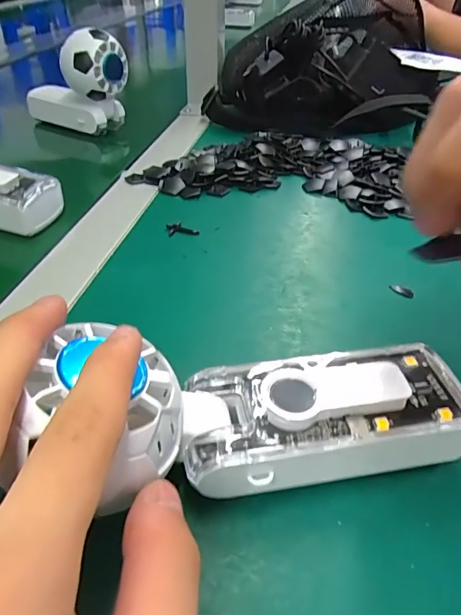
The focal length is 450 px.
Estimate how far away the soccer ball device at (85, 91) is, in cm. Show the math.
Endpoints: (86, 27), (87, 134)
Real size ≈ 11.3 cm
Size in the image = √((87 − 86)² + (134 − 27)²) = 107 px
Distance = focal length × real size / size in the image = 450 × 11.3 / 107 = 47.5 cm
